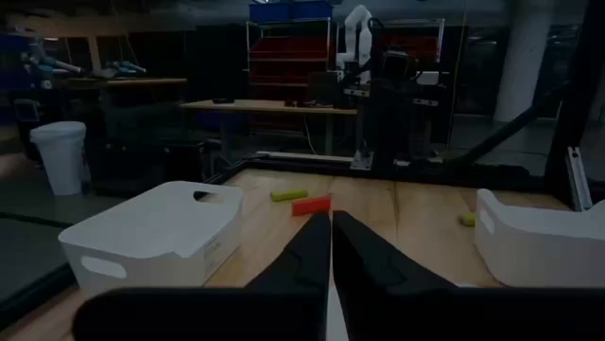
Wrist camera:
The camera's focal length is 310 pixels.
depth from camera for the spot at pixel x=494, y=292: ~0.1 feet
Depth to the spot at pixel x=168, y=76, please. ~11.6 feet
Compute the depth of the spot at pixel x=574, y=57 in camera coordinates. ~2.0 feet
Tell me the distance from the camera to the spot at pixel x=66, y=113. ~10.3 feet
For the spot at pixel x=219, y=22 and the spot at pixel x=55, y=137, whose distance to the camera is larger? The spot at pixel x=219, y=22
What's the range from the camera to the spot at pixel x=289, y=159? ~2.9 feet
